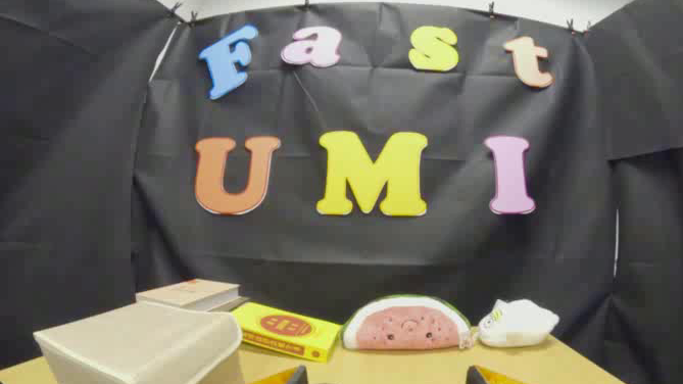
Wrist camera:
### Is distance camera to the spot at (183,357) smaller than 15 centimeters? Return JSON.
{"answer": false}

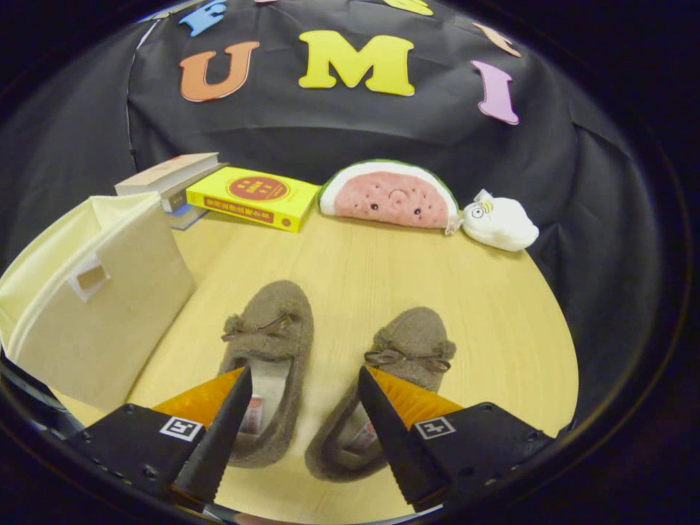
### Is distance camera to the spot at (250,147) smaller than 40 centimeters? Return JSON.
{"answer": false}

